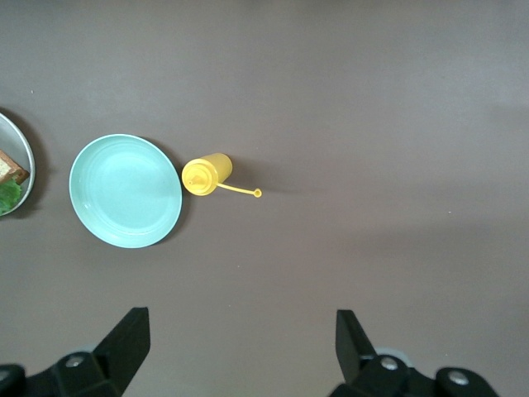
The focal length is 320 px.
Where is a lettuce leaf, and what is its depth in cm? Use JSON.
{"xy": [10, 190], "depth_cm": 54.9}
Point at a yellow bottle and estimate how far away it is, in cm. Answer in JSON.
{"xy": [204, 173], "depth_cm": 40.0}
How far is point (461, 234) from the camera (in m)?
0.547
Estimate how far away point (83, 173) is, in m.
0.552
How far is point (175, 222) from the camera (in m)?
0.576
